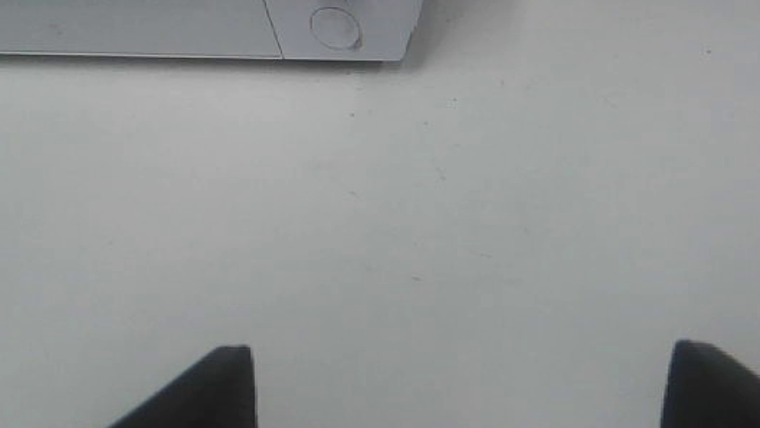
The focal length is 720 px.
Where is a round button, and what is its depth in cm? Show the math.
Location: (337, 30)
Opposite edges: (311, 28), (360, 28)
Span in the image = 360 - 311 = 49 px
Actual span: about 3.6 cm
Distance = focal length * actual span / span in the image = 720 * 3.6 / 49 = 52.9 cm
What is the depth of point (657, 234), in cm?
43.4
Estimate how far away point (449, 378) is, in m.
0.384
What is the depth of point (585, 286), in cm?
41.4
